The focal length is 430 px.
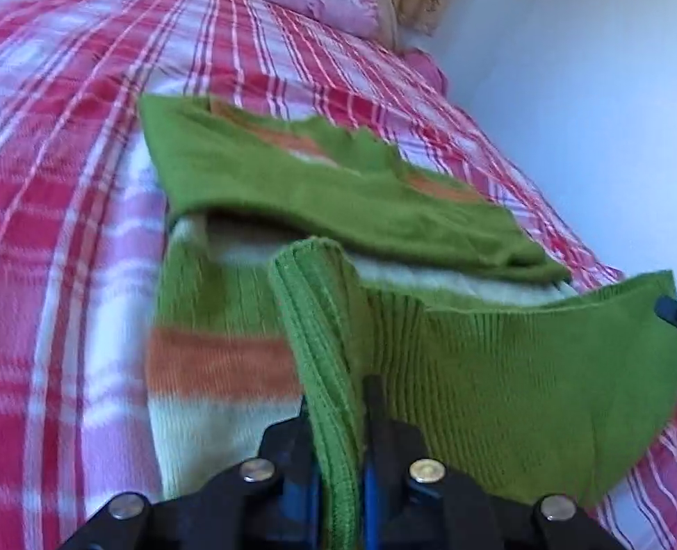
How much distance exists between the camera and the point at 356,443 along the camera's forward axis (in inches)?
3.50

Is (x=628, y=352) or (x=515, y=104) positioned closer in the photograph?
(x=628, y=352)

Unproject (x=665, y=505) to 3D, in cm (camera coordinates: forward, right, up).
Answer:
(25.3, 29.1, -20.4)

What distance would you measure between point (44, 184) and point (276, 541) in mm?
246

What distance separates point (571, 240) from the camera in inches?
26.64

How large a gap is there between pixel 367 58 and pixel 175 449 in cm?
109.3

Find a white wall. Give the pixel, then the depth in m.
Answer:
(667, 83), 1.167 m

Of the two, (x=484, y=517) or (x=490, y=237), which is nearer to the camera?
(x=484, y=517)

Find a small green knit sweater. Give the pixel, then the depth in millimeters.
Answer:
(285, 174), 311 millimeters

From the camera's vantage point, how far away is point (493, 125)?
2.02 m

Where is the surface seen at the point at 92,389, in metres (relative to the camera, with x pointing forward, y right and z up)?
(0.151, -0.102, -0.047)

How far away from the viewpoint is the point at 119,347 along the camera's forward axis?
16.8 centimetres

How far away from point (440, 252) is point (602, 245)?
4.826 feet

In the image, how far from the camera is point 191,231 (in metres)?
0.22

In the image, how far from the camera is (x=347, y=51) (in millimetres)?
970

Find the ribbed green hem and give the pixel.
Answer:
(494, 375)

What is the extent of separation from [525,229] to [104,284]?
54.0 cm

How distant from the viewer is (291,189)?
0.30 m

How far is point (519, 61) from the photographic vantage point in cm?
187.4

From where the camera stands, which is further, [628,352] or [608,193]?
[608,193]
